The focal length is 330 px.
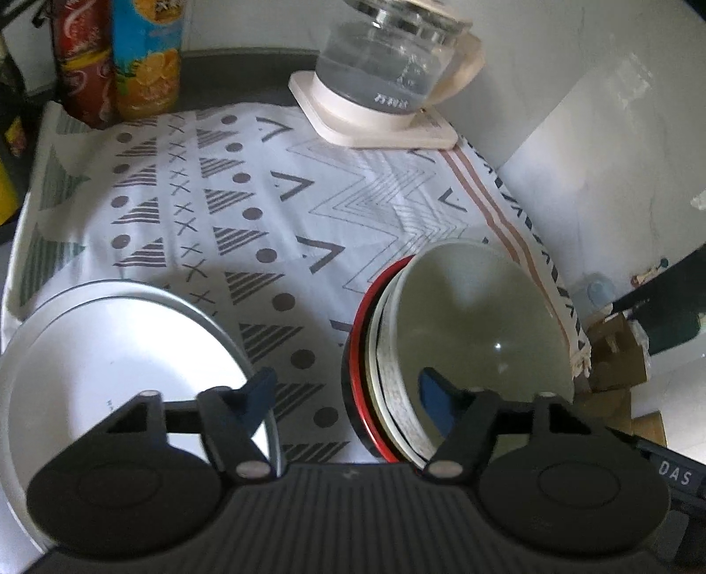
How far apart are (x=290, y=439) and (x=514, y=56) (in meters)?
0.774

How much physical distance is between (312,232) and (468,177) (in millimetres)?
265

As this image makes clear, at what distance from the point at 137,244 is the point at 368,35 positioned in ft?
0.952

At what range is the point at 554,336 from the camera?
179 millimetres

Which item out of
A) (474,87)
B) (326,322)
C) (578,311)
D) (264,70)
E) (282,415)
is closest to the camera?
(282,415)

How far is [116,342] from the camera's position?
7.11 inches

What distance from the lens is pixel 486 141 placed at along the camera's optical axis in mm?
798

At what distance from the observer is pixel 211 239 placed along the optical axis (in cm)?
25.0

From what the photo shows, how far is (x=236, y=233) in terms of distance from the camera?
26.1 centimetres

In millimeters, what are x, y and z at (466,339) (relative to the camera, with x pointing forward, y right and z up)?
(205, 77, -29)

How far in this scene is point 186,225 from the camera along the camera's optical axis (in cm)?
24.8

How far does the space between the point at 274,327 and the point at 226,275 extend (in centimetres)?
5.6

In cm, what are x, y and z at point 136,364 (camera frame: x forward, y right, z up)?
(18.4, -14.2, -4.6)

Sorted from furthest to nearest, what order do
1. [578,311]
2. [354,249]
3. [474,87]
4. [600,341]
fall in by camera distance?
[600,341]
[578,311]
[474,87]
[354,249]

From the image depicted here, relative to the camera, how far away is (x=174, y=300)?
17.8cm

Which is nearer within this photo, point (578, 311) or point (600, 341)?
point (578, 311)

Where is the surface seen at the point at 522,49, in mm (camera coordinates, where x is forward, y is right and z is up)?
(477, 369, 519)

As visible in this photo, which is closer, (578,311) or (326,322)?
(326,322)

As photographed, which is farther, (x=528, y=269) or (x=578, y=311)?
(x=578, y=311)

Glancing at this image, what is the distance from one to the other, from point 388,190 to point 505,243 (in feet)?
0.543

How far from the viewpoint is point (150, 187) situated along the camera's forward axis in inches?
9.74

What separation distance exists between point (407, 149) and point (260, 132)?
0.615ft

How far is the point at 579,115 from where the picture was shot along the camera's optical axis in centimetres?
66.2
